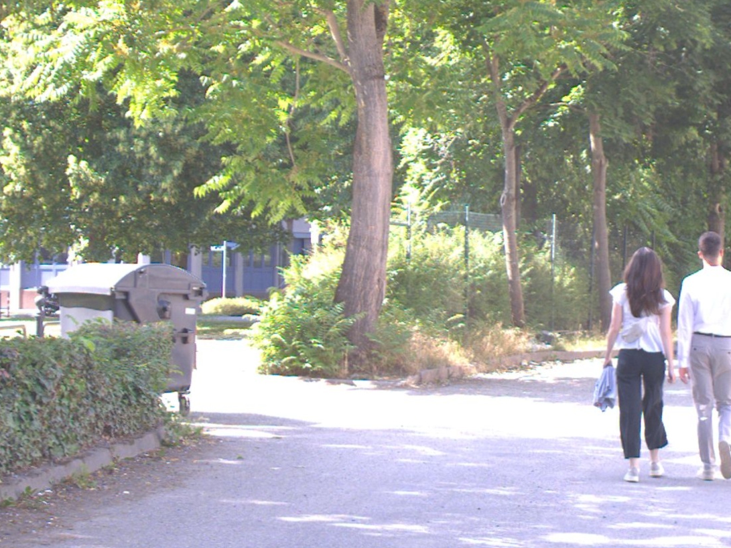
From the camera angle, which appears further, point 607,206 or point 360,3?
point 607,206

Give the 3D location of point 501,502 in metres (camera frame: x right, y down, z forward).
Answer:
(0.87, 1.46, 14.81)

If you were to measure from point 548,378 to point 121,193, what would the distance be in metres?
15.3

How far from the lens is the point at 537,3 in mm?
28344

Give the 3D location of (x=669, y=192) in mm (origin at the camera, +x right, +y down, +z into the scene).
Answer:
(6279, -1670, 47524)

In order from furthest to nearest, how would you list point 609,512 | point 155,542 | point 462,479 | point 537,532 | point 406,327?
1. point 406,327
2. point 462,479
3. point 609,512
4. point 537,532
5. point 155,542

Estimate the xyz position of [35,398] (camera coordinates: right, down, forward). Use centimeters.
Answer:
(-203, 76, 1412)

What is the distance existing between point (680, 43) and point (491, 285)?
578 centimetres

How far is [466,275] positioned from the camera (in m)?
31.7

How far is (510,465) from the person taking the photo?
17384 mm

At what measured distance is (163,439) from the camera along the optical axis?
17.4 meters

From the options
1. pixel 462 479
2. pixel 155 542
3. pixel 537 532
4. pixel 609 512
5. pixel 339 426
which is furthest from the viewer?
pixel 339 426

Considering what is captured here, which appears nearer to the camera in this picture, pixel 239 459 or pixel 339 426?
pixel 239 459

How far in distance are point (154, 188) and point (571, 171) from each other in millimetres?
10837

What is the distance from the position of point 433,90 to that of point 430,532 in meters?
16.1

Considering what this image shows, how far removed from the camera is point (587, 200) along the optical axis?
4558cm

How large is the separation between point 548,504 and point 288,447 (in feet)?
12.2

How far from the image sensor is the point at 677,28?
36087mm

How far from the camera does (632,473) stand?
17.0 metres

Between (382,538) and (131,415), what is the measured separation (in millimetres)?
4482

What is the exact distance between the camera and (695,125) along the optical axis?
4040 cm

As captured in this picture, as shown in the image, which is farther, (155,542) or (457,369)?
(457,369)

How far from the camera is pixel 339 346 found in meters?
26.8
